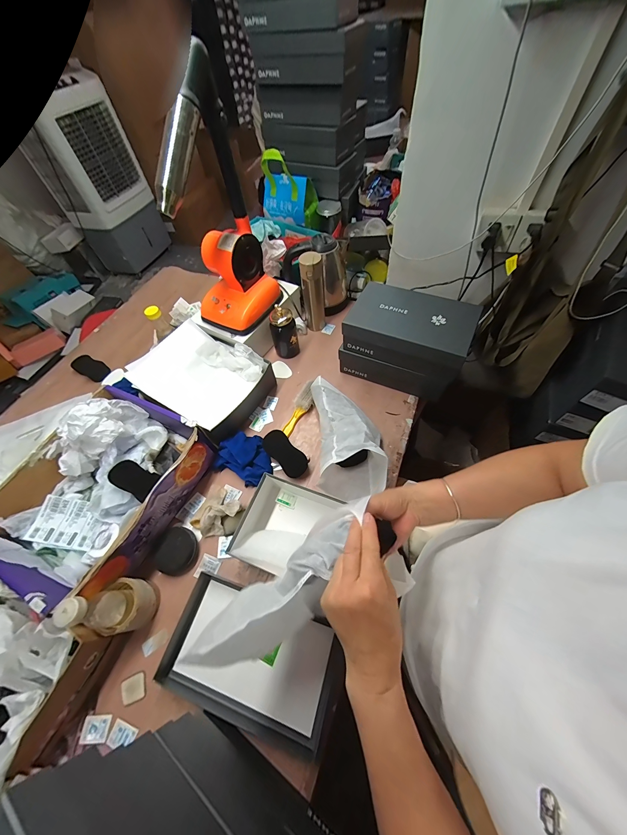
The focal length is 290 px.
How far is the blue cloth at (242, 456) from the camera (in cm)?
72.8
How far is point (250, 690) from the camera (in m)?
0.504
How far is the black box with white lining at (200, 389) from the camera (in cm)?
81.5
